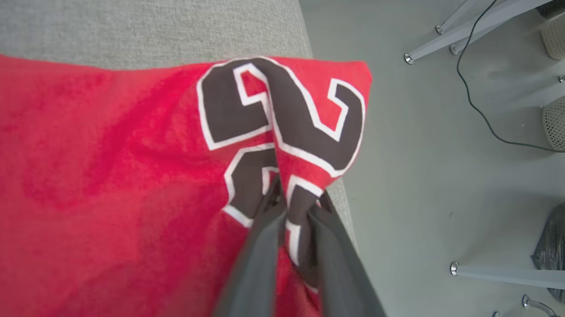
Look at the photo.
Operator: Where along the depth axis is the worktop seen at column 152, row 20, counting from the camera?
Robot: 0.138 meters
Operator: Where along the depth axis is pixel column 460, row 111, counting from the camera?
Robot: 1.013 meters
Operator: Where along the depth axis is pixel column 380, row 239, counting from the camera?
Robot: 0.757 meters
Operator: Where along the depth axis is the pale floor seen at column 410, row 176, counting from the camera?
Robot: 0.850 meters
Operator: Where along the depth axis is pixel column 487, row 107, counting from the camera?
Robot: 1.095 meters
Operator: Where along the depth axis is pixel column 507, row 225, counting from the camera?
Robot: 1.005 meters
